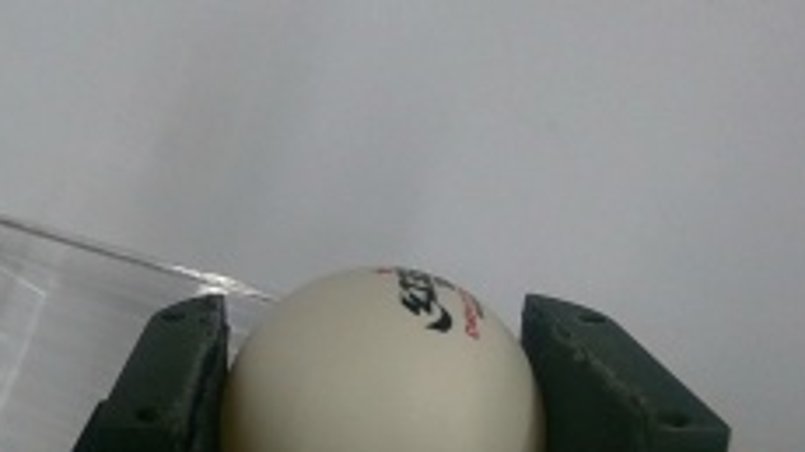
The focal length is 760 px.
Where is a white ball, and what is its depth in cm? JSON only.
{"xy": [383, 422], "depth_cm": 7.1}
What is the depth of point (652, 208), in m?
0.269
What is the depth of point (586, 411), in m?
0.074
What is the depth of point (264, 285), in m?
0.290
